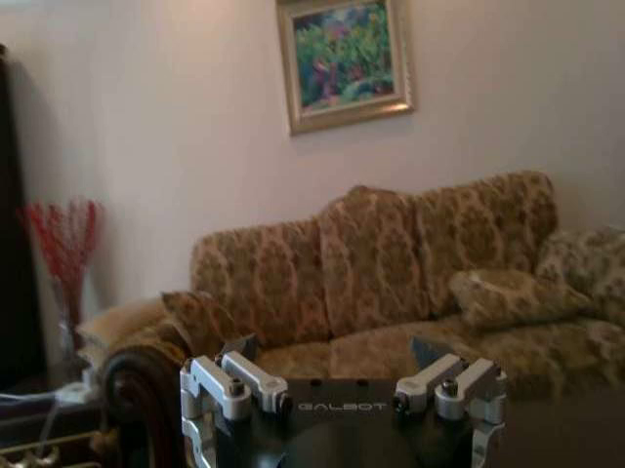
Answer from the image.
[request] Estimate the camera's range to the spot at [93, 132]. Report lengths in meters.
[reply] 2.06m.
[request] Estimate the camera's range to the spot at [203, 26]. Report lengths in meters.
[reply] 2.02m.
[request] Estimate the camera's range to the sofa near [391, 283]. Report lengths in meters.
[reply] 1.66m.
[request] Estimate the camera's range to the spot at [312, 52]. Report lengths in meters.
[reply] 1.99m.
